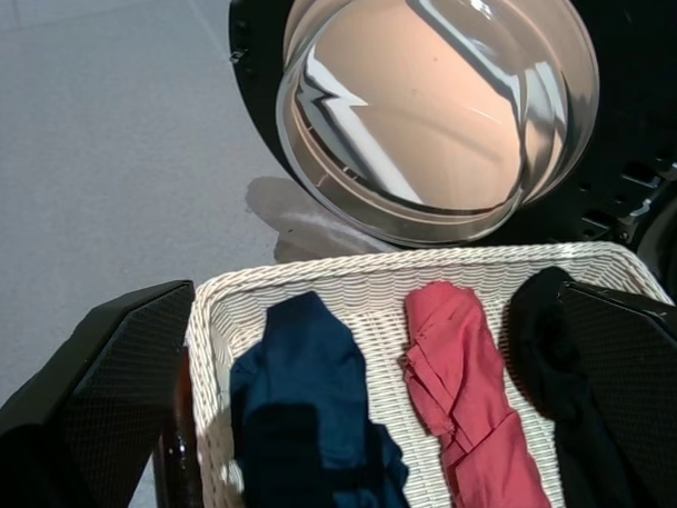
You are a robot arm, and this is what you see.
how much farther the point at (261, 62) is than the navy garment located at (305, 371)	13.2 centimeters
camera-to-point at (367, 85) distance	38.8 centimeters
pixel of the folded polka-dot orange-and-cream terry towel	No folded polka-dot orange-and-cream terry towel in this image
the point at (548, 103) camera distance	35.1 centimeters
